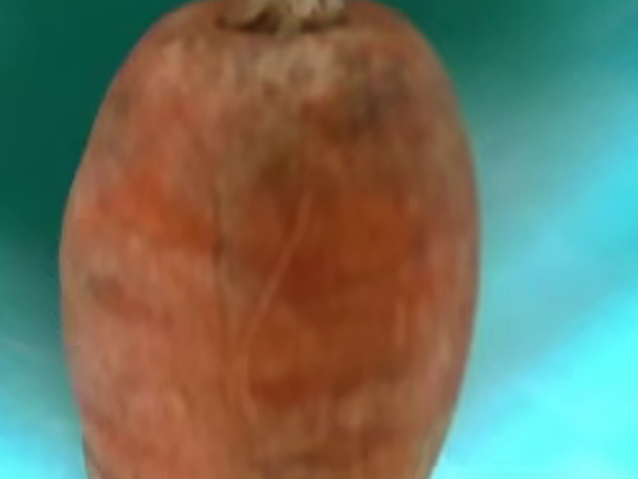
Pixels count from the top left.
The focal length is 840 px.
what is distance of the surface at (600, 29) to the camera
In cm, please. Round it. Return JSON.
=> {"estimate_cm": 7}
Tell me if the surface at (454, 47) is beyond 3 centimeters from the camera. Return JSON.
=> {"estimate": true}
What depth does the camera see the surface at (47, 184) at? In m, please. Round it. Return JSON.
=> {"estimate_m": 0.07}
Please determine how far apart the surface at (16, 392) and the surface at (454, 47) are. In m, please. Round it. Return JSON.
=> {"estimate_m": 0.05}
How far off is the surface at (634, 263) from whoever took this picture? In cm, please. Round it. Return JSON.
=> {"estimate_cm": 8}
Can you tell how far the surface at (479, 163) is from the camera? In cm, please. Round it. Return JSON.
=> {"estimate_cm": 7}
